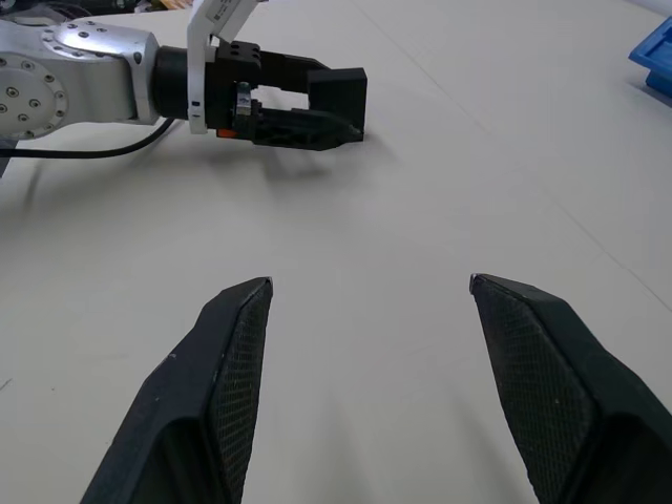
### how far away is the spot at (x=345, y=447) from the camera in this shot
I'd estimate 176 millimeters.

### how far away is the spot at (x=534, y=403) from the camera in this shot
I'd estimate 72 millimeters.

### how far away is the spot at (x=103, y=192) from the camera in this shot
I'd estimate 292 millimeters.

